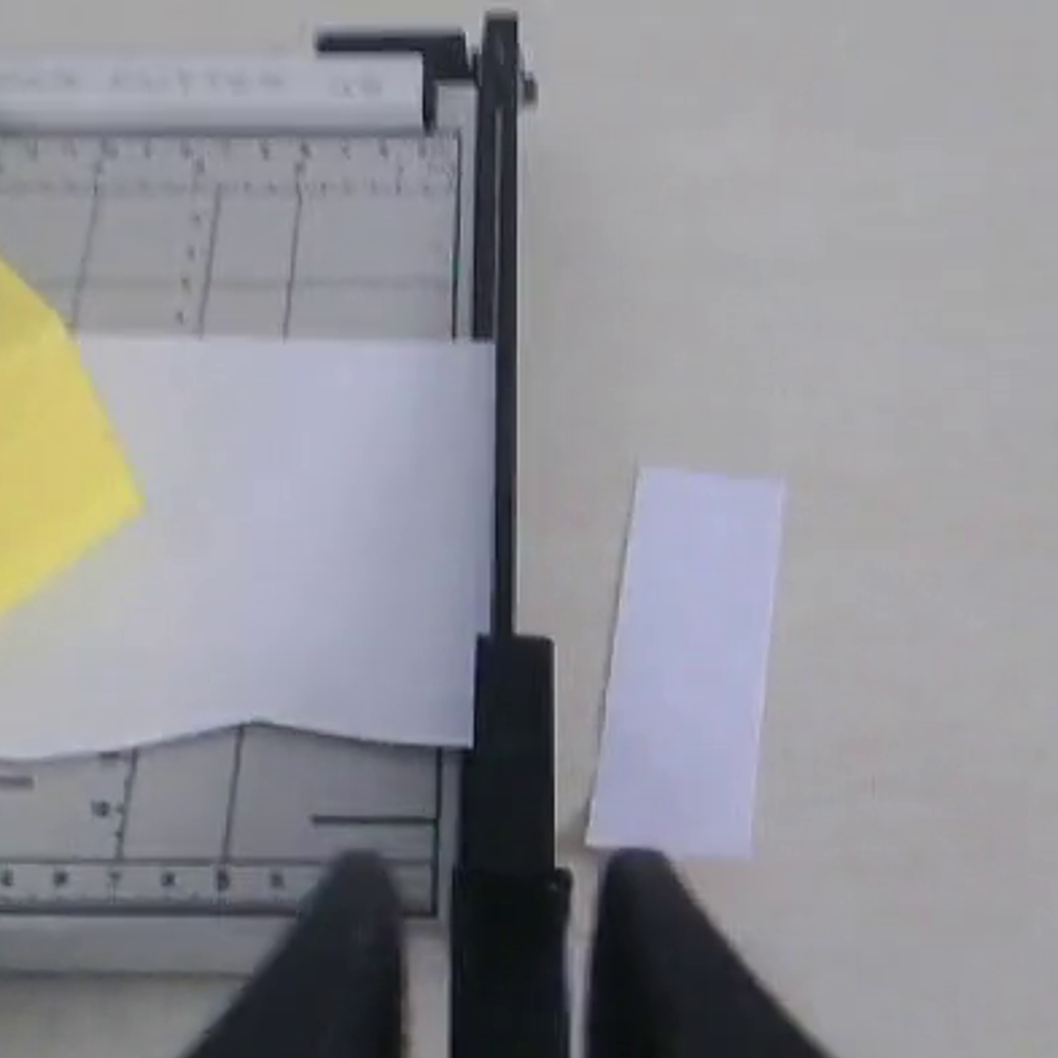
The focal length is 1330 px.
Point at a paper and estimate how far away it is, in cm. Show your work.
Pixel: (682, 733)
Endpoints: (612, 657), (765, 672)
Size in pixels = √((765 - 612)² + (672 - 657)²) = 154 px
True size ≈ 3.5 cm
Distance = focal length × true size / size in pixels = 1330 × 3.5 / 154 = 30.2 cm
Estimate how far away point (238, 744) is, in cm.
26.1
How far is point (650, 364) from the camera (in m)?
0.354
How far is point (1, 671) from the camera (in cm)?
26.9
